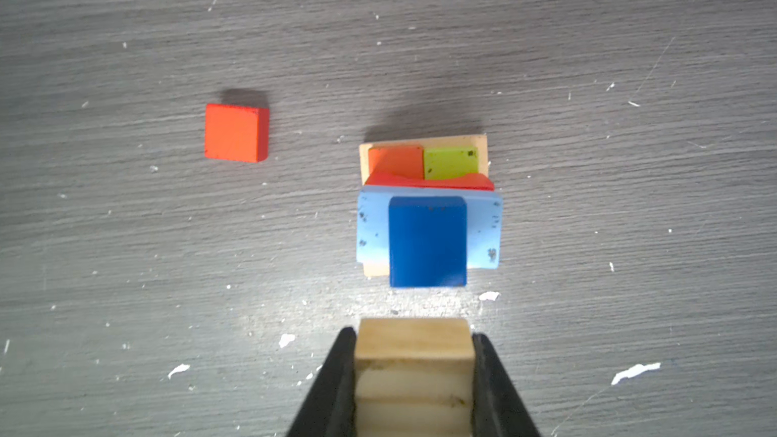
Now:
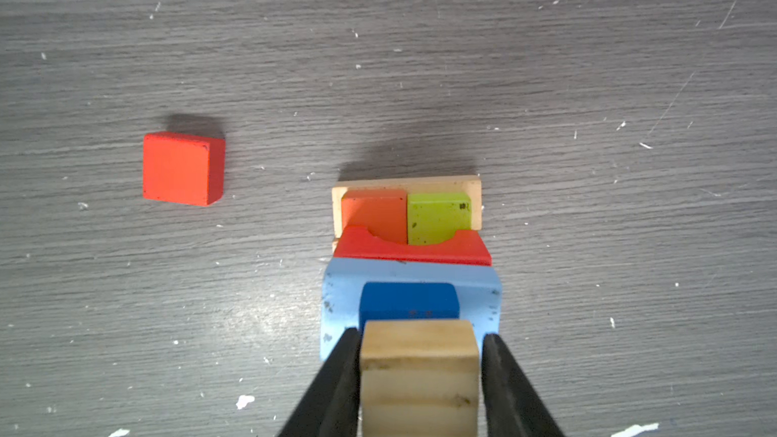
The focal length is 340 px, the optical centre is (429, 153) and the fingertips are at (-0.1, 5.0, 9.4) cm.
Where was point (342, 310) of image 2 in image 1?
[374, 220]
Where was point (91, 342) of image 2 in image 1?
[159, 287]
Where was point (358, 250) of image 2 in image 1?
[384, 182]
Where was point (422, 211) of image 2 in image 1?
[436, 158]
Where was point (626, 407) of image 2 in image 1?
[629, 347]
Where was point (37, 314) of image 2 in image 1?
[115, 263]
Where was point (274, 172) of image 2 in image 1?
[310, 136]
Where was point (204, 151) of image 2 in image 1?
[254, 116]
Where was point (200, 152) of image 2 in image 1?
[251, 117]
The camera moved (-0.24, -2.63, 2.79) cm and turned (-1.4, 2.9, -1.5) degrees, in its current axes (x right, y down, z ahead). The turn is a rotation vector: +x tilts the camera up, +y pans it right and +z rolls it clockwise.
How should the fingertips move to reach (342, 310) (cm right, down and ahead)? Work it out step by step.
In image 1: (374, 220)
Lens distortion: small
Corrected for the turn = (374, 220) rotated by (1.4, -2.9, 1.5) degrees = (355, 210)
Parallax in y = 210 - 310 = -100 px
Pixels from centre = 210 - 153 = 57 px
Depth = (focal length · move down - pixels from centre · move ahead) / parallax = (340 · (-2.63) - 57 · 2.79) / (-100) = (-894.2 - 159.03) / (-100) = -1053.23 / (-100) = 10.5 cm
Right of the camera ≈ -2.7 cm
Down from the camera ≈ 4.6 cm
Offset = (right, down, depth) - fingertips = (-2.7, 4.6, 10.5) - (-0.1, 5.0, 9.4) = (-2.6, -0.4, 1.1) cm
Between the fingers? maybe
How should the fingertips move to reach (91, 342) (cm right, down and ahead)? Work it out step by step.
In image 1: (159, 287)
Lens distortion: small
Corrected for the turn = (159, 287) rotated by (1.4, -2.9, 1.5) degrees = (129, 275)
Parallax in y = 275 - 342 = -67 px
Pixels from centre = 275 - 153 = 122 px
Depth = (focal length · move down - pixels from centre · move ahead) / parallax = (340 · (-2.63) - 122 · 2.79) / (-67) = (-894.2 - 340.38) / (-67) = -1234.58 / (-67) = 18.4 cm
Right of the camera ≈ -18.3 cm
Down from the camera ≈ 9.6 cm
Offset = (right, down, depth) - fingertips = (-18.3, 9.6, 18.4) - (-0.1, 5.0, 9.4) = (-18.2, 4.6, 9.0) cm
Between the fingers? no
